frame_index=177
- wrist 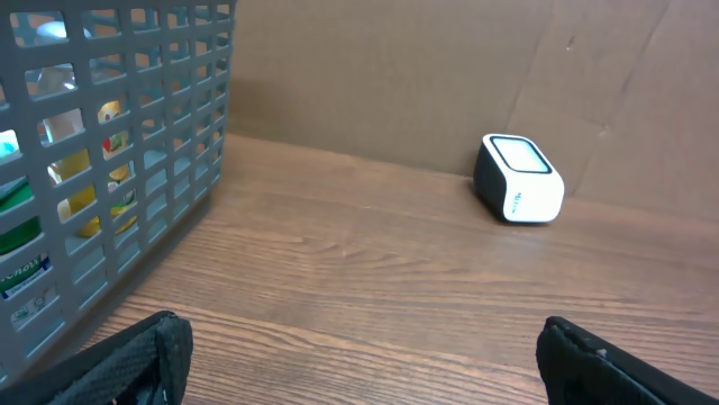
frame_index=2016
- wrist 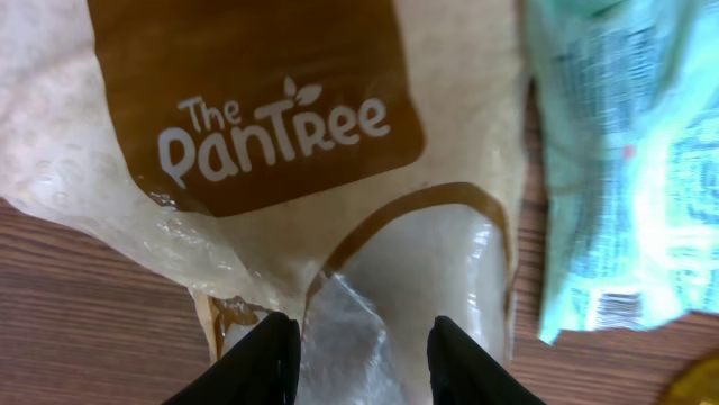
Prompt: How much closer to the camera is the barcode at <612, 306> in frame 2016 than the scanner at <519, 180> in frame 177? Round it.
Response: 33 cm

